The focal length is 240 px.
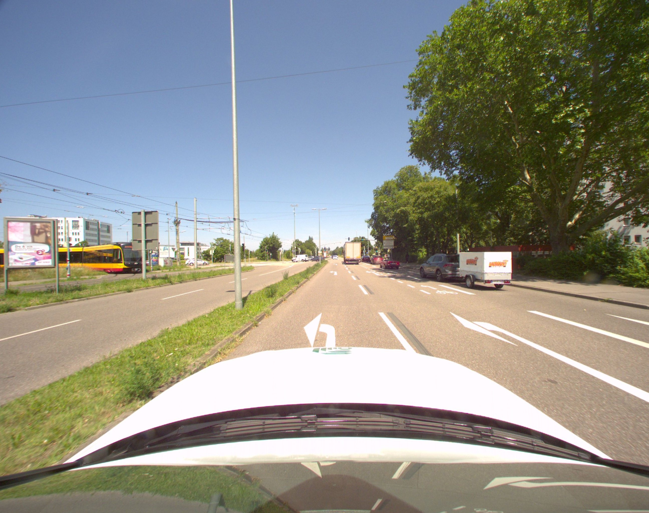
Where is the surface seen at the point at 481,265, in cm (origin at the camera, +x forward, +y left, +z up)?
(1065, -670, -47)

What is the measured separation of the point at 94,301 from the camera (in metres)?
9.71

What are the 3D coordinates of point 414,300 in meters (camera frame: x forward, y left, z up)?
(8.27, -2.89, -1.52)

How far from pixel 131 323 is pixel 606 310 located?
12.4m

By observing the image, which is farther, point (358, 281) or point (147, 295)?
point (358, 281)

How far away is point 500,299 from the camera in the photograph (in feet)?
27.5

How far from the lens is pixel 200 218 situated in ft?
115

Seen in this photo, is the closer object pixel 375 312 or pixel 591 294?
pixel 375 312

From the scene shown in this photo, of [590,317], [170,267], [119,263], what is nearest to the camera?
[590,317]

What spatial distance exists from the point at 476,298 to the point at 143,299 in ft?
41.1

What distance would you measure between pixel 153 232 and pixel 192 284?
3.94 meters

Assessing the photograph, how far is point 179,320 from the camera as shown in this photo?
6.03m

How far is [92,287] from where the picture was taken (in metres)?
11.8

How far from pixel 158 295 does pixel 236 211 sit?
7.32 meters

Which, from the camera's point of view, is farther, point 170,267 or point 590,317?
point 170,267

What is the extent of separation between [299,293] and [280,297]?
1763 mm

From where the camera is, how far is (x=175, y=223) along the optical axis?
40.3 metres

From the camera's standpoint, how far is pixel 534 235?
2939 centimetres

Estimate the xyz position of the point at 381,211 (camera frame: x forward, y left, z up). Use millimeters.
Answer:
(43001, -9389, 7695)

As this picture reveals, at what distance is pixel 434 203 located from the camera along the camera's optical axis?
3501 centimetres

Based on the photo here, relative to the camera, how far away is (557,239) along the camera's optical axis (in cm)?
1642

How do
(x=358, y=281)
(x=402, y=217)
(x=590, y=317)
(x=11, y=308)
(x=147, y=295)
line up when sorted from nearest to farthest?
1. (x=590, y=317)
2. (x=11, y=308)
3. (x=147, y=295)
4. (x=358, y=281)
5. (x=402, y=217)

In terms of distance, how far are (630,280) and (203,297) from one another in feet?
57.2
